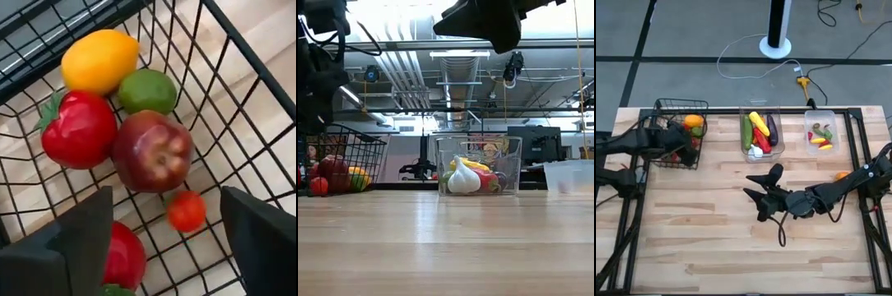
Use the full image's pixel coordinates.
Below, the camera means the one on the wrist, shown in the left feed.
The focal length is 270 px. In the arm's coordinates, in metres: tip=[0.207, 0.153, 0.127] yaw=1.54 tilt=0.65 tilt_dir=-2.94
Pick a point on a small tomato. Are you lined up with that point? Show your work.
Small tomato: pixel (186, 211)
Where the gripper would land, going straight down: (181, 212)
Gap right in the image: about 0.005 m
Gap up in the image: about 0.001 m
Image right, in the arm's axes = (cos(yaw), sin(yaw)) = (cos(1.54), sin(1.54)) = (0.031, 1.000)
Image up, in the arm's axes = (-sin(yaw), cos(yaw)) = (-1.000, 0.031)
Move = gap right * image right + gap up * image up = 0.005 * (0.031, 1.000) + 0.001 * (-1.000, 0.031) = (-0.001, 0.005) m
Target = tip + move = (0.207, 0.153) + (-0.001, 0.005) = (0.206, 0.158) m
Length of the move = sqrt((-0.001)^2 + 0.005^2) = 0.005 m
Lined up (within 0.02 m)? 0.005 < 0.02, so yes
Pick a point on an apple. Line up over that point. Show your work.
Apple: pixel (152, 151)
Where the gripper would land, going straight down: (181, 212)
Gap right in the image: about -0.016 m
Gap up in the image: about 0.039 m
Image right, in the arm's axes = (cos(yaw), sin(yaw)) = (cos(1.54), sin(1.54)) = (0.031, 1.000)
Image up, in the arm's axes = (-sin(yaw), cos(yaw)) = (-1.000, 0.031)
Move = gap right * image right + gap up * image up = -0.016 * (0.031, 1.000) + 0.039 * (-1.000, 0.031) = (-0.039, -0.015) m
Target = tip + move = (0.207, 0.153) + (-0.039, -0.015) = (0.168, 0.138) m
Length of the move = sqrt((-0.039)^2 + (-0.015)^2) = 0.042 m
Lined up before the move (within 0.02 m)? 0.042 >= 0.02, so no
